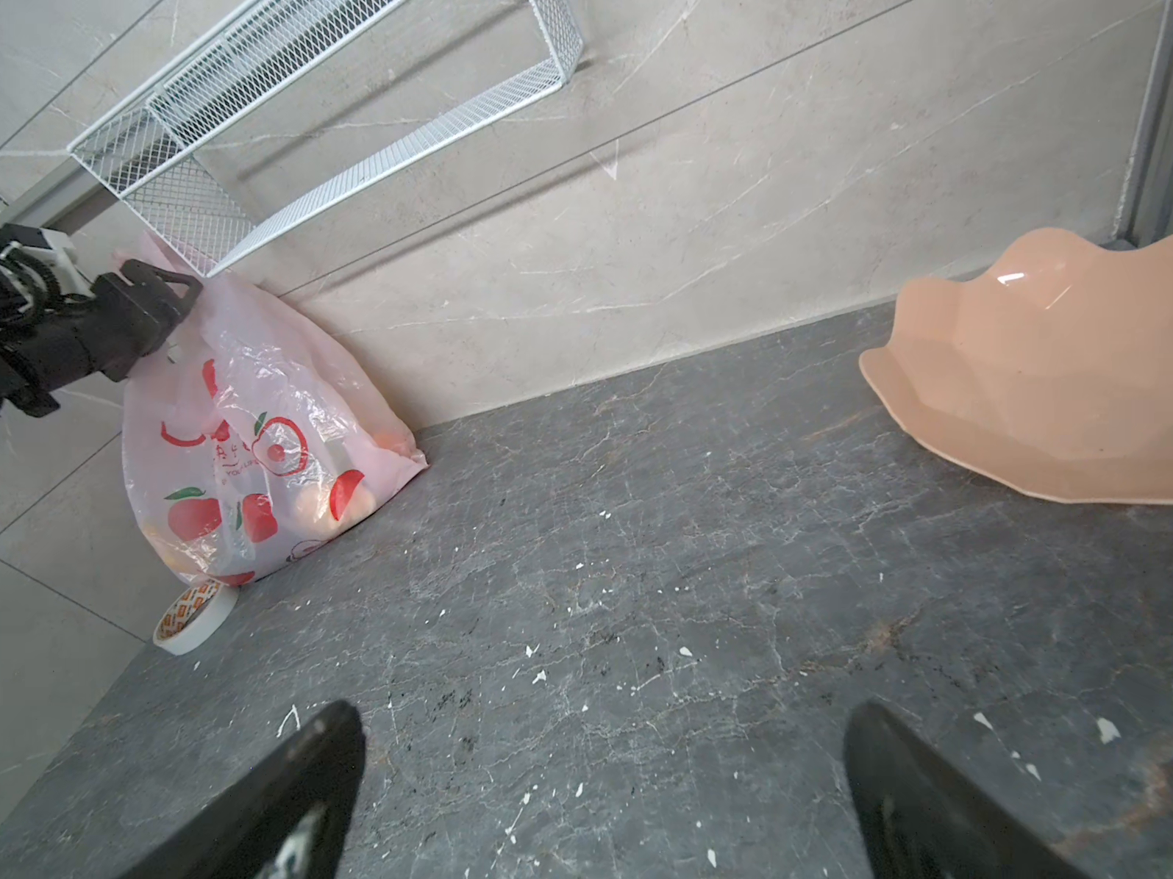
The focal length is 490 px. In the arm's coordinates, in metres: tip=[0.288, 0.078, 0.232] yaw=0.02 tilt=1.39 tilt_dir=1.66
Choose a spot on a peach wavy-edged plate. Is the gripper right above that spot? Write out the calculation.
Peach wavy-edged plate: pixel (1100, 375)
Spot straight below the gripper: below the image
Gap right in the image ≈ 0.299 m
Gap up in the image ≈ 0.255 m
Image right, in the arm's axes = (cos(yaw), sin(yaw)) = (cos(0.02), sin(0.02)) = (1.000, 0.020)
Image up, in the arm's axes = (-sin(yaw), cos(yaw)) = (-0.020, 1.000)
Move = gap right · image right + gap up · image up = 0.299 · (1.000, 0.020) + 0.255 · (-0.020, 1.000) = (0.294, 0.261) m
New position = tip + move = (0.288, 0.078) + (0.294, 0.261) = (0.582, 0.339) m
Length of the move = √(0.294² + 0.261²) = 0.393 m
Lined up (within 0.02 m)? 0.393 ≥ 0.02, so no
